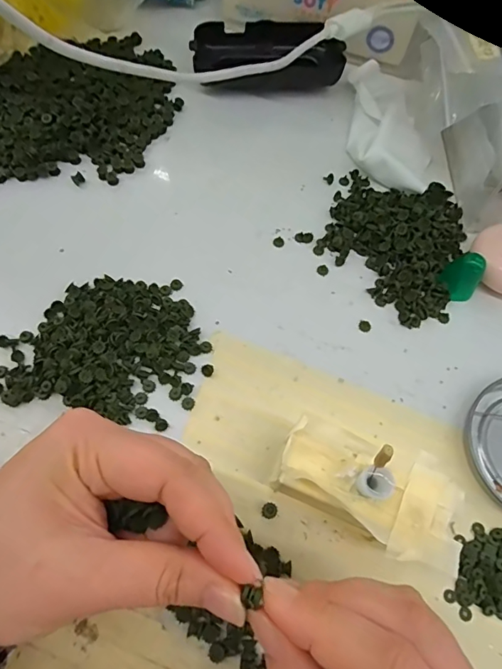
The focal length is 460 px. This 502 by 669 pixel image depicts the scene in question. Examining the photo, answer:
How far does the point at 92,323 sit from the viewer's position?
0.257 metres

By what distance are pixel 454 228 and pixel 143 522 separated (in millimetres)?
261

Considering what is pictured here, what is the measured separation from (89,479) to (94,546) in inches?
0.85

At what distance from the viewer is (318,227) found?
30.4 centimetres

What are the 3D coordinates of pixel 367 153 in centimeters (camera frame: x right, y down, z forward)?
(7.8, -12.1, 30.7)

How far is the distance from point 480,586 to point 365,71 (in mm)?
352

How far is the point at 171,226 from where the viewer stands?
300 millimetres

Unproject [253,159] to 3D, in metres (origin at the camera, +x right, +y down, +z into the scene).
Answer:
(0.002, -0.125, 0.328)

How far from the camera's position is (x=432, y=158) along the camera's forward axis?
33.2 centimetres

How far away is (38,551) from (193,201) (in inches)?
9.08

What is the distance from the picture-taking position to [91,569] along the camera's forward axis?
147mm

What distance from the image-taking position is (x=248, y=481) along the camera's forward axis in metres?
0.241

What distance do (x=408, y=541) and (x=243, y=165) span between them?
256 mm

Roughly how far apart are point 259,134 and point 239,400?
0.203m

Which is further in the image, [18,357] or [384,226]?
[384,226]

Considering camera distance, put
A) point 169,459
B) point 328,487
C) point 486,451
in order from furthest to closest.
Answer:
point 486,451 > point 328,487 > point 169,459

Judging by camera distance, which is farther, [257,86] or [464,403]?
[257,86]

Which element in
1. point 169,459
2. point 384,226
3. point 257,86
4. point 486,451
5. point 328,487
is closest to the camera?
point 169,459

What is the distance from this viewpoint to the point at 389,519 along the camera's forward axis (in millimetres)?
206

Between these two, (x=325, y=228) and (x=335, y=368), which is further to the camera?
(x=325, y=228)

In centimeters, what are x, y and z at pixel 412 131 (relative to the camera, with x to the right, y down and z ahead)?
(11.7, -14.7, 33.0)

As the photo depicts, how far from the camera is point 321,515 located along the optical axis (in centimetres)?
23.5

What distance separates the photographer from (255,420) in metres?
0.252
